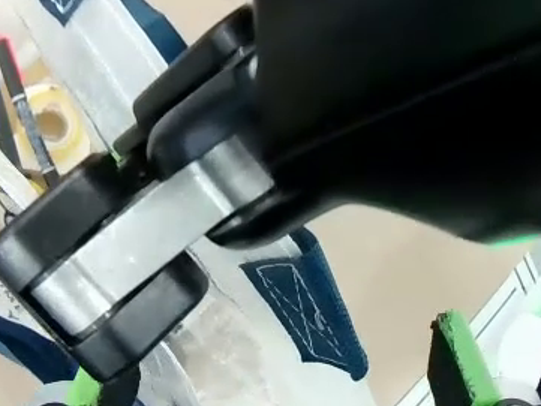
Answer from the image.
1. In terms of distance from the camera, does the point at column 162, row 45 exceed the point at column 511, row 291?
No.
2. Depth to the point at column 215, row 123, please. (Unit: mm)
72
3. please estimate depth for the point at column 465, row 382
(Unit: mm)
108
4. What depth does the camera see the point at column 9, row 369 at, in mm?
342
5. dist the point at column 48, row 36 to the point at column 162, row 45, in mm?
35
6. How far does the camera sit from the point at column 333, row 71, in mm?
59
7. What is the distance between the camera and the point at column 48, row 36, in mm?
135
